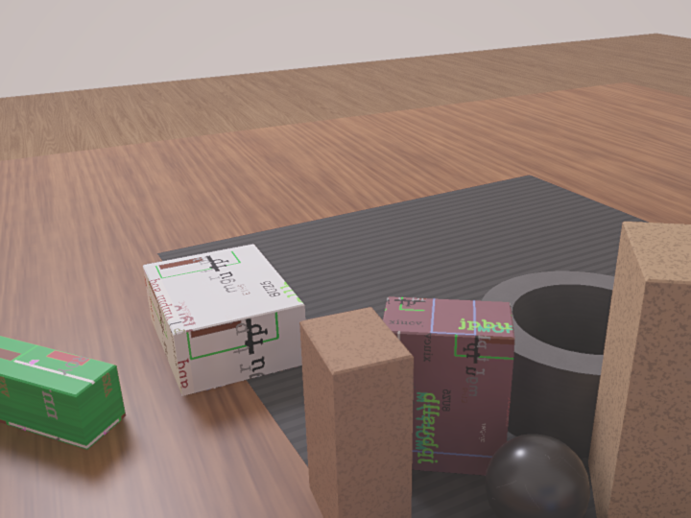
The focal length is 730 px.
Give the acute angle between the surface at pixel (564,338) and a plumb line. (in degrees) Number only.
0
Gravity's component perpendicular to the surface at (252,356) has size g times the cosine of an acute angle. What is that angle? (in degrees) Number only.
90
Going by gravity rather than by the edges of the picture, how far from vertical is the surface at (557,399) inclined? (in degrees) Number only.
0
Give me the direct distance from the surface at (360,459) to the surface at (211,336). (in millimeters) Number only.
145
